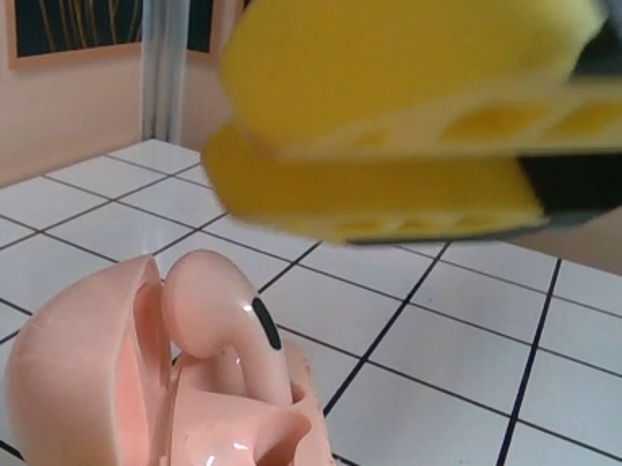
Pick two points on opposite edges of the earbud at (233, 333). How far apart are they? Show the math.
True span ≈ 1.1 cm
Opposite edges: (209, 358), (263, 304)
Span in the image = √((263 - 209)² + (358 - 304)²) = 76 px
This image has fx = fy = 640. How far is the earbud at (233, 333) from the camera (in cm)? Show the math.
Depth = focal length · true span / span in the image = 640 · 1.1 / 76 = 9.3 cm
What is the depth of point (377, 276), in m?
0.553
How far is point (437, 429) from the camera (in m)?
0.384
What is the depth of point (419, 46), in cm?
6.5
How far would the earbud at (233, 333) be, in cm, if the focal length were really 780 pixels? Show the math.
Depth = focal length · true span / span in the image = 780 · 1.1 / 76 = 11.3 cm
